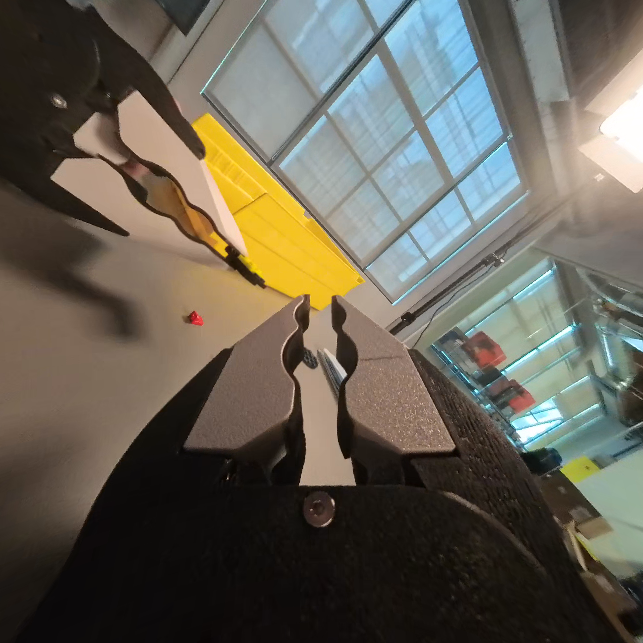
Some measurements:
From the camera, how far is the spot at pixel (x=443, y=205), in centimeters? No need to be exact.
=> 315 cm
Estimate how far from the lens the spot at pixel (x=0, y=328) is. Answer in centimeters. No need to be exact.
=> 12 cm
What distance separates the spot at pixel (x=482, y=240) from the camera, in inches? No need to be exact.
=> 134 in
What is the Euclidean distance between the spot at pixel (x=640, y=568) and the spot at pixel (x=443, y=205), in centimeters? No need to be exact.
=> 600 cm
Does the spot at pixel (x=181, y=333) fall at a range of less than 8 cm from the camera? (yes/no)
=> no
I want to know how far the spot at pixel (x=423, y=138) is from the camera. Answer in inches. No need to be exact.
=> 107 in
